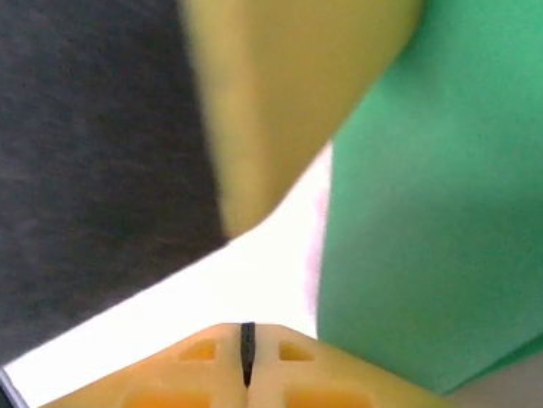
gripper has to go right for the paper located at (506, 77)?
Yes.

